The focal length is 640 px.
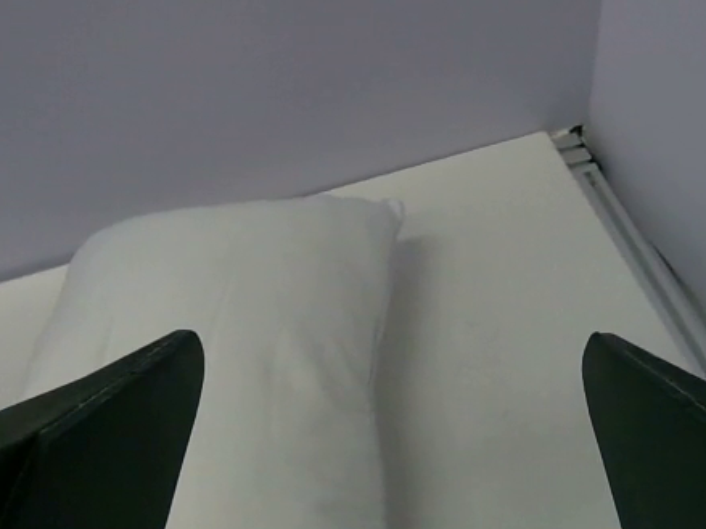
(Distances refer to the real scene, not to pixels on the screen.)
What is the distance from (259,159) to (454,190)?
229mm

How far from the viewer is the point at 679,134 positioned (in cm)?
57.6

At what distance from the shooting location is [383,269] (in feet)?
1.88

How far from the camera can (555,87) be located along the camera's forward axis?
0.73 metres

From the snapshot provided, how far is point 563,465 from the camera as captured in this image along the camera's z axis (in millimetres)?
534

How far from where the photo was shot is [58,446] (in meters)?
0.09

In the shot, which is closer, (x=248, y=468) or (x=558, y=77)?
(x=248, y=468)

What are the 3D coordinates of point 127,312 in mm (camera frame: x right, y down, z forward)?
(-168, 37, 481)

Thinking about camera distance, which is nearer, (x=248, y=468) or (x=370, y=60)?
(x=248, y=468)

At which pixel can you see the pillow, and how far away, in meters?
(235, 338), 0.460 meters

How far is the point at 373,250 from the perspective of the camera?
0.57m

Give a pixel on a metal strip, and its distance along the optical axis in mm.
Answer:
[647, 258], 658 mm

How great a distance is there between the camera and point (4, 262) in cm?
78.1

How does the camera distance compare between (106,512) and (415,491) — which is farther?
(415,491)

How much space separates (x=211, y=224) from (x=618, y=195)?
19.17 inches

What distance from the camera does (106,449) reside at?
0.10 m

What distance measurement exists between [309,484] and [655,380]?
338 millimetres

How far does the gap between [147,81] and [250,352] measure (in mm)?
323

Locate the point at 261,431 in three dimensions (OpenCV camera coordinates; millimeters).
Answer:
(-60, 110, 417)
